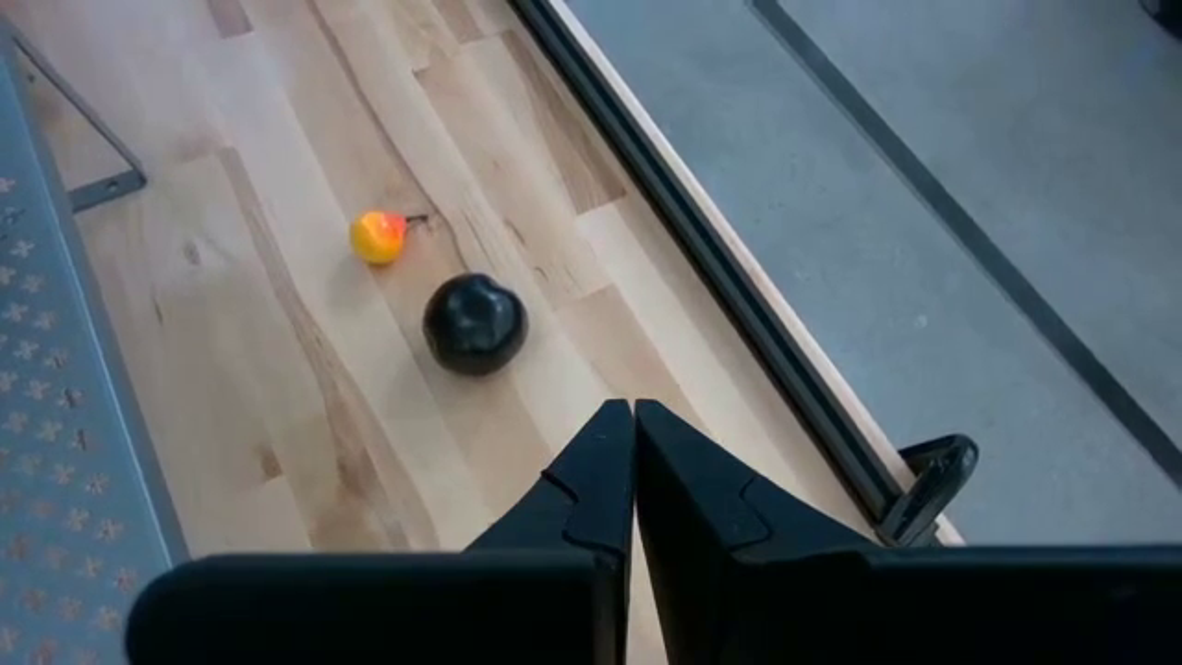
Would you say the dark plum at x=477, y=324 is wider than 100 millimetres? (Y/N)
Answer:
N
